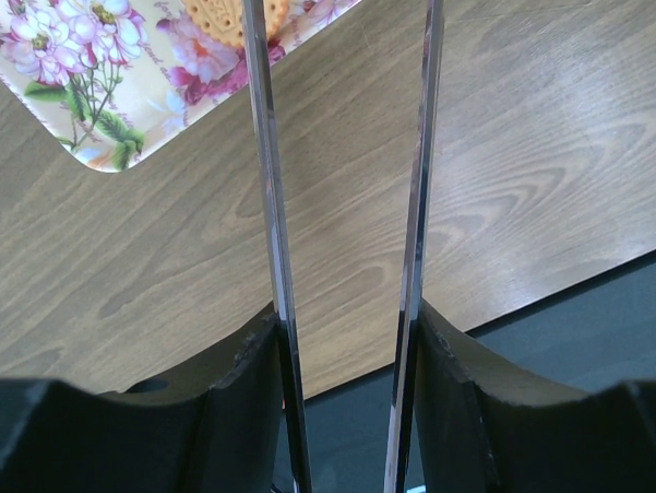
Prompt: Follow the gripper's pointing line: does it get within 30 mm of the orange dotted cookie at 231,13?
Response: no

